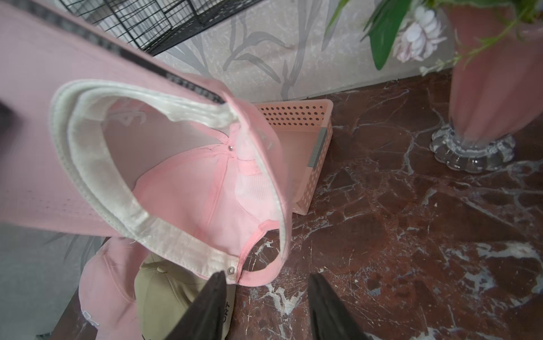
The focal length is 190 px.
Query: Suppose a hand presses on the camera-view left side of the baseball cap at 168,287 and shoves it sideways; will the baseball cap at 168,287 go away from the gripper or toward the gripper?
Result: Toward the gripper
Query: The baseball cap at 168,287 would fall on which page of a book spread, left or right, if the image is printed as-is?
Result: Left
